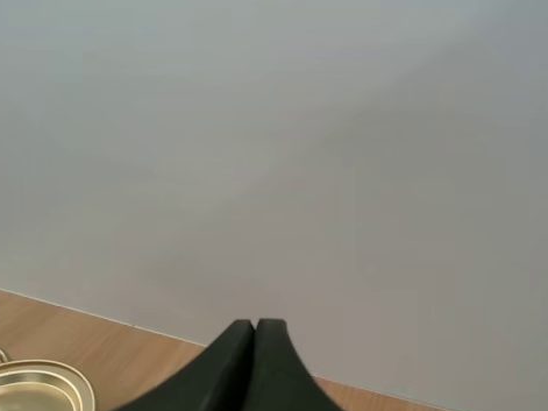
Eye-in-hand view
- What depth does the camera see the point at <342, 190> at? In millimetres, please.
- 365mm
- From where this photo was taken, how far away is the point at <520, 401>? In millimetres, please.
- 378mm
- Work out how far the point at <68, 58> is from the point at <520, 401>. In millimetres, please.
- 511mm
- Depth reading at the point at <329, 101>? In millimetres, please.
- 337mm
